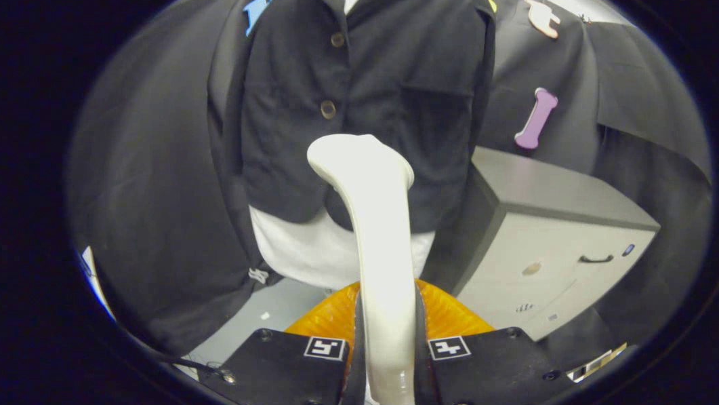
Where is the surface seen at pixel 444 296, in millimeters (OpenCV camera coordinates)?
(46, 62, 105)

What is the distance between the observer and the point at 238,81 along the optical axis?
0.260m

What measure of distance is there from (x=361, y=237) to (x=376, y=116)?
208 mm

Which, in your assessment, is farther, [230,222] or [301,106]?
[230,222]

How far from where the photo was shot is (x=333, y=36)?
8.34 inches

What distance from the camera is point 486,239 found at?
239mm

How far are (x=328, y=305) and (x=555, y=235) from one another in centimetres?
29.7

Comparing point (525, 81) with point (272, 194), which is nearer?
point (272, 194)

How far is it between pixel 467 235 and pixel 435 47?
312mm

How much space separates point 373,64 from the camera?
0.230m

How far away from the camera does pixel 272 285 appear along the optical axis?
3.917 feet

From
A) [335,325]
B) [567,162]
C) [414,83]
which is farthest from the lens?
[567,162]

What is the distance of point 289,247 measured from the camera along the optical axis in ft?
1.175

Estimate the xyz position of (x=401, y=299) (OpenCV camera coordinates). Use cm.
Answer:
(2.0, 5.9, 10.3)

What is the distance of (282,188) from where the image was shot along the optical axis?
0.317m

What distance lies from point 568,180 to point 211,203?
127.8 centimetres

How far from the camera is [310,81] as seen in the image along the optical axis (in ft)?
0.822

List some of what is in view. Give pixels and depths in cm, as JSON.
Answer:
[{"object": "dark jacket", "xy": [366, 89], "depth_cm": 24.8}]
